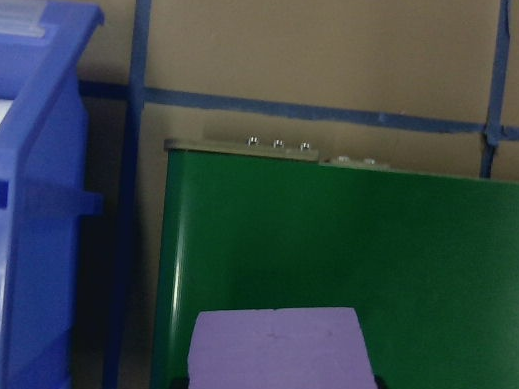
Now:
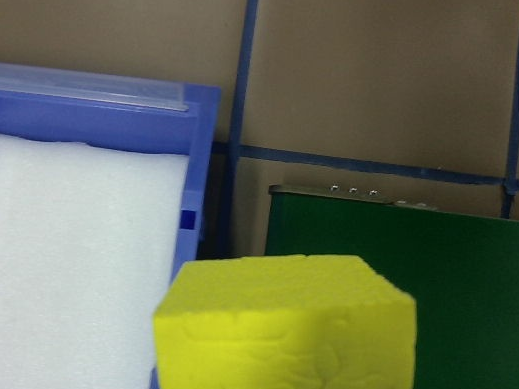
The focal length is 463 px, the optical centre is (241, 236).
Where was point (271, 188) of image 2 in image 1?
[167, 143]
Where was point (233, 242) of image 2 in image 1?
[140, 216]
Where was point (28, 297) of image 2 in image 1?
out of view
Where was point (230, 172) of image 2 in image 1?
[133, 124]
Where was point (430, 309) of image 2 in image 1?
[378, 299]
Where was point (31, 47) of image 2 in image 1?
out of view
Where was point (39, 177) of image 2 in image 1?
out of view
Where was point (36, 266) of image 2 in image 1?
out of view
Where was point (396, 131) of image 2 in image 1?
[347, 65]
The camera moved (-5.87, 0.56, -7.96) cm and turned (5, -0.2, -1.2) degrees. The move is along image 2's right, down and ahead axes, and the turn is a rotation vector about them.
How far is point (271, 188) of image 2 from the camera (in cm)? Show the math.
Match in image 1: (167, 143)
Lens distortion: small
Corrected for the turn = (167, 143) rotated by (-5, 0.2, 1.2) degrees = (171, 183)
Parallax in x = 171 - 271 = -100 px
Pixels from centre = 171 - 241 = -70 px
Depth = (focal length × move right - pixels from centre × move ahead) / parallax = (463 × (-5.87) - (-70) × (-7.96)) / (-100) = (-2717.81 - 557.2) / (-100) = -3275.01 / (-100) = 32.8 cm
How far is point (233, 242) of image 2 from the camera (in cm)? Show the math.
Match in image 1: (140, 216)
Lens distortion: small
Corrected for the turn = (140, 216) rotated by (-5, 0.2, 1.2) degrees = (142, 254)
Parallax in x = 142 - 233 = -91 px
Pixels from centre = 142 - 241 = -99 px
Depth = (focal length × move right - pixels from centre × move ahead) / parallax = (463 × (-5.87) - (-99) × (-7.96)) / (-91) = (-2717.81 - 788.04) / (-91) = -3505.85 / (-91) = 38.5 cm
